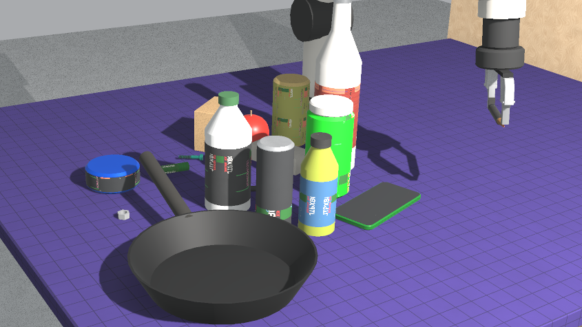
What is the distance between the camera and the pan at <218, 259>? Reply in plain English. Depth: 1.1 m.
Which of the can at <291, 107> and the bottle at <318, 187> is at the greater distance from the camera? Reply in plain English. The can sits farther back.
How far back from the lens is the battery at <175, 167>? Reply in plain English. Somewhere near 1.4 m.
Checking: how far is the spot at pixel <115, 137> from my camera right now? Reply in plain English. Looks like 1.5 m.
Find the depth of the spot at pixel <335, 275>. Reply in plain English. About 1.1 m.
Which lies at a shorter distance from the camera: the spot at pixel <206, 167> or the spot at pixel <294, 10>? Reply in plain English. Looks like the spot at pixel <206, 167>.
